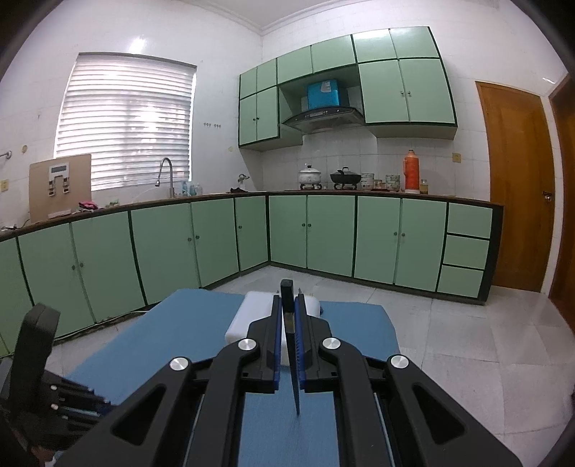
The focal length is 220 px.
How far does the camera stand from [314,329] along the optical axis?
0.090m

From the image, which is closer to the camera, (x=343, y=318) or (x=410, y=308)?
(x=343, y=318)

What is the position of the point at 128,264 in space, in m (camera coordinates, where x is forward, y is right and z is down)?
(1.172, -1.042, 0.129)

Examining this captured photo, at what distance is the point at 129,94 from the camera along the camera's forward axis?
1.255 metres

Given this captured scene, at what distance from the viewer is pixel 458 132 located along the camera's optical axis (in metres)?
1.381

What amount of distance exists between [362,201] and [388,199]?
21.4 cm

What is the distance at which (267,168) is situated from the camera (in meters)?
2.797

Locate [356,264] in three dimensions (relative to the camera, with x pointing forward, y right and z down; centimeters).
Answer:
(176.7, 57.4, 16.6)

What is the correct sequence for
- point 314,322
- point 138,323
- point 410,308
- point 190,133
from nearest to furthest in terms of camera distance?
1. point 314,322
2. point 138,323
3. point 410,308
4. point 190,133

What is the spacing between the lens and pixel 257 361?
7.1 centimetres

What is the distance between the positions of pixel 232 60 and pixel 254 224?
2.249 meters

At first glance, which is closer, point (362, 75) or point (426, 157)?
point (362, 75)

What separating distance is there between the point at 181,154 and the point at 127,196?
2.266ft

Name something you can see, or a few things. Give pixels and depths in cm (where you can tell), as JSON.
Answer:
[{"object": "orange thermos", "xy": [410, 171], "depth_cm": 139.1}, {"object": "dark blue chopstick", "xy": [293, 356]}]

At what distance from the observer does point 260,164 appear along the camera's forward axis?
109.45 inches

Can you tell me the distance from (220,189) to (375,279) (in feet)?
5.995

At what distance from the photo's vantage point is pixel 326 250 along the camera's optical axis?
192.1 centimetres

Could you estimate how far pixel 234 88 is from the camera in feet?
7.256
